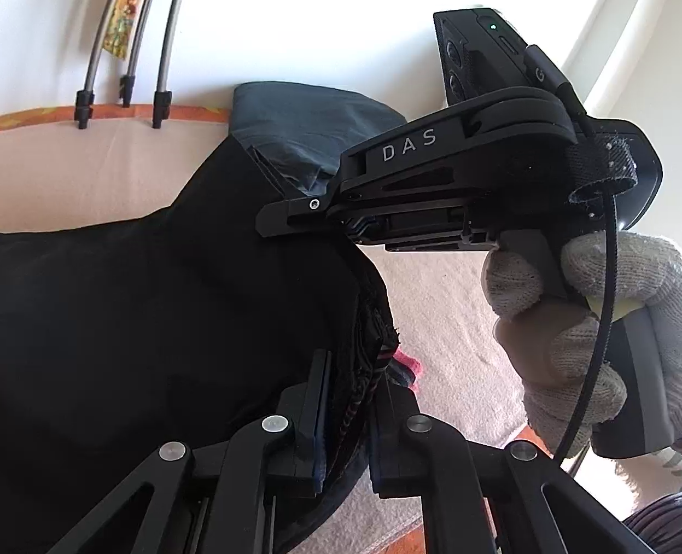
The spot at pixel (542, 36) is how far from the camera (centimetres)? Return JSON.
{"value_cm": 58.7}
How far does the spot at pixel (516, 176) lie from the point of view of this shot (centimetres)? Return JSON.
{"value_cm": 8.4}
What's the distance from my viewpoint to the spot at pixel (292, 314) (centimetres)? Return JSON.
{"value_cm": 14.9}
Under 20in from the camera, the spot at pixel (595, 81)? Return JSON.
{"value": false}
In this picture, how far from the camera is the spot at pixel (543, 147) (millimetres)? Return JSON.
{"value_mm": 69}
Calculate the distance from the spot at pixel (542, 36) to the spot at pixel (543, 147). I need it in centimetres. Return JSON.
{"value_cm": 91.3}
